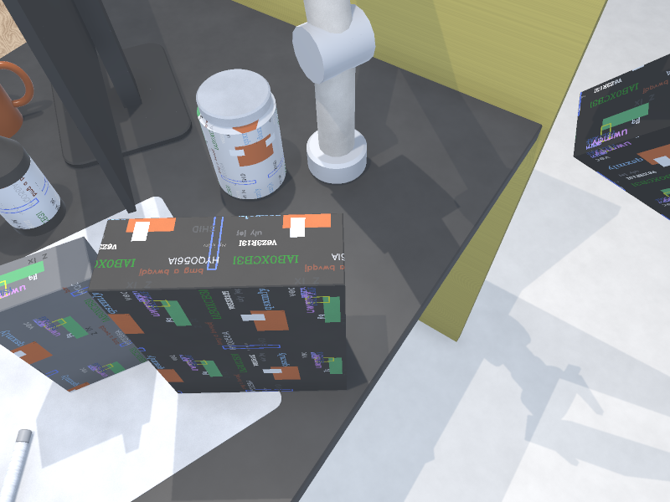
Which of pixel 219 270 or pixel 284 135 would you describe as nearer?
pixel 219 270

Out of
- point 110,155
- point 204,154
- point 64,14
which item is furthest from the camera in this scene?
point 204,154

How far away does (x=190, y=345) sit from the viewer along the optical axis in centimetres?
40.0

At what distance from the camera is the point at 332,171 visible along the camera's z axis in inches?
24.25

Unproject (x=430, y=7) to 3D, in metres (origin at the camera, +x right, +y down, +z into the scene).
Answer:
(0.123, -0.314, 0.661)

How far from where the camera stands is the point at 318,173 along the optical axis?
0.631 meters

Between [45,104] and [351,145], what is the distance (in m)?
0.458

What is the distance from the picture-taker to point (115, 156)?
1.594ft

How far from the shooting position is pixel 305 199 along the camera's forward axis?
0.628m

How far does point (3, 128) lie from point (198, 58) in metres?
0.285

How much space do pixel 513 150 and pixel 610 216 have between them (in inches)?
39.26

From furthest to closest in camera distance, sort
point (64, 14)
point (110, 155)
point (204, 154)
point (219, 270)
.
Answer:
1. point (204, 154)
2. point (64, 14)
3. point (110, 155)
4. point (219, 270)

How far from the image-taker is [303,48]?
1.657 feet

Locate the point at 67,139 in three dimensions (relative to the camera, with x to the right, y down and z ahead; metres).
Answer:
(-0.355, -0.148, 0.681)

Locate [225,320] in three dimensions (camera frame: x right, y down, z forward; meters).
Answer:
(-0.077, 0.049, 0.363)

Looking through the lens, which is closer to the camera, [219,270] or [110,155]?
[219,270]

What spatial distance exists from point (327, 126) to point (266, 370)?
0.928ft

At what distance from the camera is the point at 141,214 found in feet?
2.033

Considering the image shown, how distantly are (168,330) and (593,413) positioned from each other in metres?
1.122

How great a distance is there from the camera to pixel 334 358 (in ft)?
1.400

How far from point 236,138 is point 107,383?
27.8 centimetres

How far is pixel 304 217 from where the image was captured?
1.157 ft

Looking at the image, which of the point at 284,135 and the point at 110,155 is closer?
the point at 110,155
